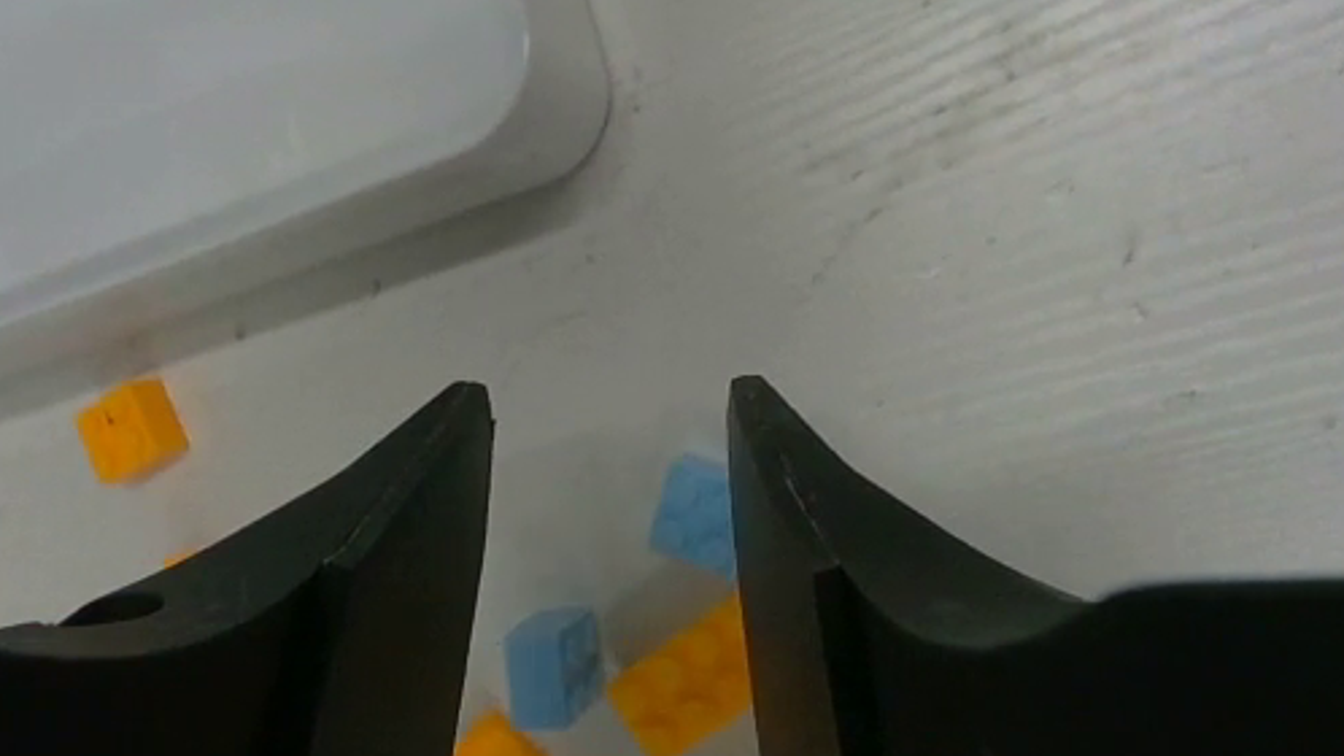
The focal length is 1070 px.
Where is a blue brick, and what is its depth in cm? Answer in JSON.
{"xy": [551, 649], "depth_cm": 17.7}
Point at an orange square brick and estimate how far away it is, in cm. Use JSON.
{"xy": [133, 433], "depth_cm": 20.9}
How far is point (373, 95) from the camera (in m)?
0.205
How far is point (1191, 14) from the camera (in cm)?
16.4
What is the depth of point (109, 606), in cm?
7.5
